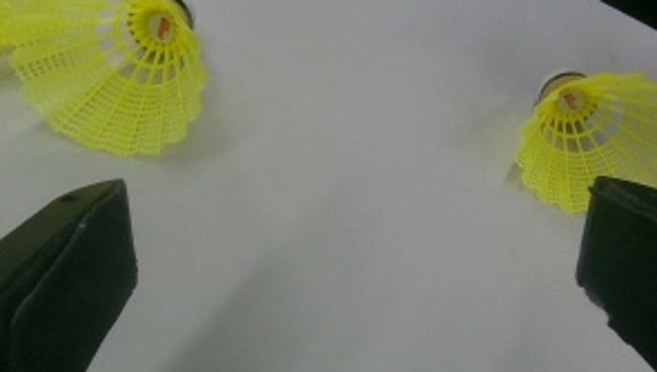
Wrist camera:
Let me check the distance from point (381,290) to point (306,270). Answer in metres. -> Roughly 0.027 m.
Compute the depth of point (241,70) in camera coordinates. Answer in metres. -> Roughly 0.220 m.
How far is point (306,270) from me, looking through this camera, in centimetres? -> Roughly 16.4 cm.
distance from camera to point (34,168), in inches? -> Roughly 6.3 in.
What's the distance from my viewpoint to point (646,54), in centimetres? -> Roughly 35.5 cm.
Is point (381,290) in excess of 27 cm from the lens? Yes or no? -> No.
